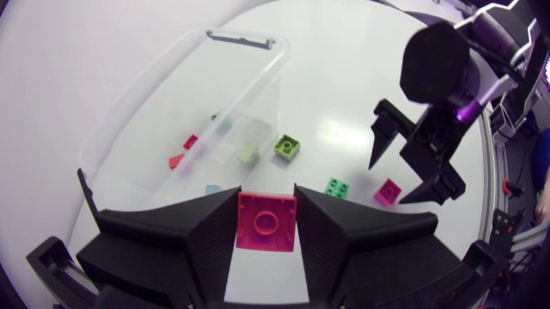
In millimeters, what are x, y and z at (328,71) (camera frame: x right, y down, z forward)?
(141, -156, 409)

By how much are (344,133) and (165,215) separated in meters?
0.33

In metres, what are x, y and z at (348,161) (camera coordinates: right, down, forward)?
(0.135, 0.036, 0.301)

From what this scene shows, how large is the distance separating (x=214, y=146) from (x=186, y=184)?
3.9 cm

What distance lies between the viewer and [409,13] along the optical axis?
55.6 cm

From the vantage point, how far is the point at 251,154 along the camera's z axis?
0.927 feet

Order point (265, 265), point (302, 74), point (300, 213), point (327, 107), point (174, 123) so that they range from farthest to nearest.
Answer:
1. point (302, 74)
2. point (327, 107)
3. point (174, 123)
4. point (265, 265)
5. point (300, 213)

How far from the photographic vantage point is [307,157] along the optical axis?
1.040ft

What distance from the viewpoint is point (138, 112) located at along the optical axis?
244 mm

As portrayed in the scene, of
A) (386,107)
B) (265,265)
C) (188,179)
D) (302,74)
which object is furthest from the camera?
(302,74)

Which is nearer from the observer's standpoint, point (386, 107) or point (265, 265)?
point (386, 107)

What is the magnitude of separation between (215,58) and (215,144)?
205mm

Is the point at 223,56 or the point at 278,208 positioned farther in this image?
the point at 223,56

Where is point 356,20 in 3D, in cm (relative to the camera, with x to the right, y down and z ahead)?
(30.8, -41.4, 52.8)

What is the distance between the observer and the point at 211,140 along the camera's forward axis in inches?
6.01

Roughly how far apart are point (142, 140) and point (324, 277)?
30.6 cm

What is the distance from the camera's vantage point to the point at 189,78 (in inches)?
11.72

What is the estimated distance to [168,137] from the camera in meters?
0.31

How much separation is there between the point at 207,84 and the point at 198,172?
23.1 cm

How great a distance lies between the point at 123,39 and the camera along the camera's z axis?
34.2cm

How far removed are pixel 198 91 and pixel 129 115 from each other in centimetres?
13.1

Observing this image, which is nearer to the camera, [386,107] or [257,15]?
[386,107]

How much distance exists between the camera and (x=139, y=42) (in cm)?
38.9
